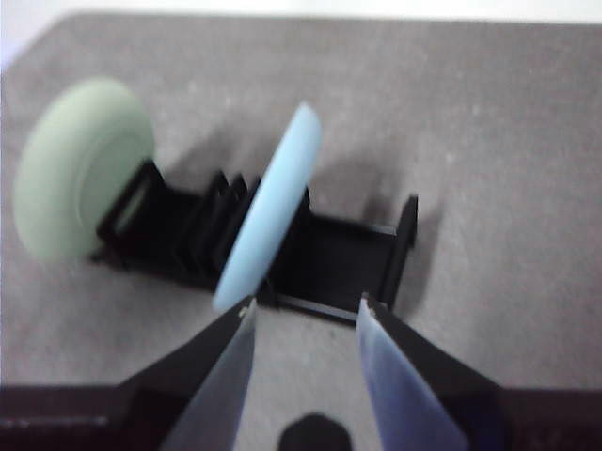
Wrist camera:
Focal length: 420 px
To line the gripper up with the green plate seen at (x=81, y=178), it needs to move 206 mm to the left.
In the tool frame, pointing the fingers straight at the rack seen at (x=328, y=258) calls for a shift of 22 mm to the right and 125 mm down.
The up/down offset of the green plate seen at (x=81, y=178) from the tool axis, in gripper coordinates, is 29 mm down.
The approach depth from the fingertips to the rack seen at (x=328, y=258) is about 292 mm.
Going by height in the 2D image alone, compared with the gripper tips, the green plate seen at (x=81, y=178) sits higher.
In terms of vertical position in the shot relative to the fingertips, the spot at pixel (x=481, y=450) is further down.
